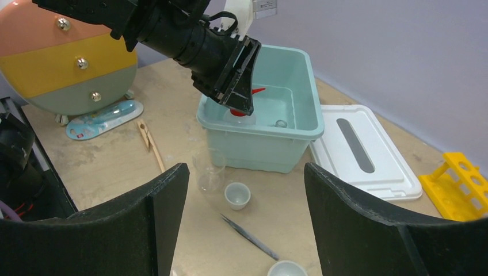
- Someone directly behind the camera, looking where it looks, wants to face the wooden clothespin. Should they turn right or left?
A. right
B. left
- B
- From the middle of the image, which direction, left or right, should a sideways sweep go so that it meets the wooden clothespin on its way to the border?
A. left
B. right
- A
